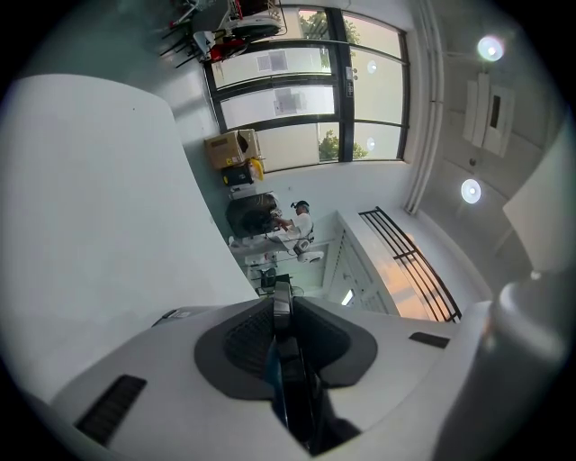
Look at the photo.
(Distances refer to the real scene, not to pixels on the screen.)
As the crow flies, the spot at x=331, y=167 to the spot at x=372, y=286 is 8.5 ft.
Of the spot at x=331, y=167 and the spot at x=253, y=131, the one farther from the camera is the spot at x=331, y=167.
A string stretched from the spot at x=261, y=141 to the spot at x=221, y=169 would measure 3.2 ft.
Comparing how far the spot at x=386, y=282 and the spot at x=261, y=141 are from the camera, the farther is the spot at x=261, y=141.
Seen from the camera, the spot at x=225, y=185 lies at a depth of 7.4 ft.
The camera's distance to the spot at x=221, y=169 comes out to 7.0 ft.
